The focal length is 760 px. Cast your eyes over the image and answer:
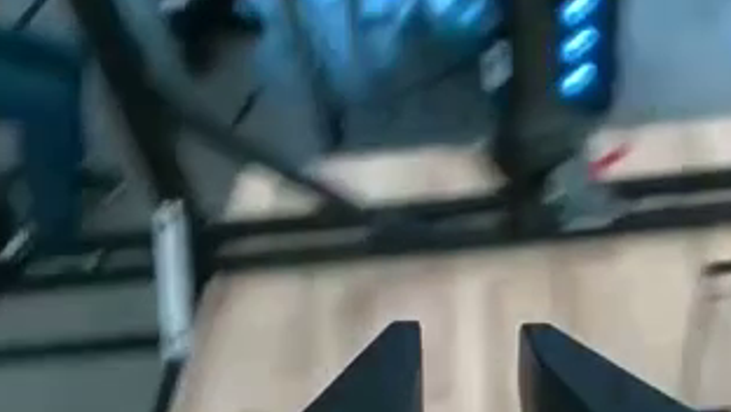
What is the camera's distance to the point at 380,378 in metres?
0.085

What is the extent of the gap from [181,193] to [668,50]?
2.214m

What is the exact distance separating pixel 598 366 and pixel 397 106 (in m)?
2.060

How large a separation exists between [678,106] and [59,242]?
1966 mm

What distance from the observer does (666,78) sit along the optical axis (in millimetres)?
2448

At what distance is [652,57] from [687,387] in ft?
7.034

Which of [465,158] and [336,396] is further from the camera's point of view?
[465,158]

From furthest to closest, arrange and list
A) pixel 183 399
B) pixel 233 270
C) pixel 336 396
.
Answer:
pixel 233 270, pixel 183 399, pixel 336 396

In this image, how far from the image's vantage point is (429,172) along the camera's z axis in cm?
92.2

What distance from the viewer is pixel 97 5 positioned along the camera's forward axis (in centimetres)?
67.2

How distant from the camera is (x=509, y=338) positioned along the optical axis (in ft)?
2.367

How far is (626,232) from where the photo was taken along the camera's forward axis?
2.619 ft

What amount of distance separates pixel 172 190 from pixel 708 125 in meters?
0.623

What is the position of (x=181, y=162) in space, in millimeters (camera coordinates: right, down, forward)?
(-183, -43, 780)

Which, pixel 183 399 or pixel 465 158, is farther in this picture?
pixel 465 158

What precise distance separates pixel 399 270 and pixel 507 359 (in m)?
0.167

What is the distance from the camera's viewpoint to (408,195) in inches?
35.05

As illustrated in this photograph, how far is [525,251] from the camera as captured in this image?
2.640 feet

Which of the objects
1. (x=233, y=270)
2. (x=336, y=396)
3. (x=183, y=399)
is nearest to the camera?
(x=336, y=396)

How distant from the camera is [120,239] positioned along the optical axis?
91.2 centimetres

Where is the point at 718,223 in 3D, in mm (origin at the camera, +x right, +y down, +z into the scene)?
(375, 19, 782)

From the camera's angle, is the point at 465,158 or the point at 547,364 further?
the point at 465,158

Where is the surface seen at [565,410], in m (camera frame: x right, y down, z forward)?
(0.023, 0.024, 0.086)
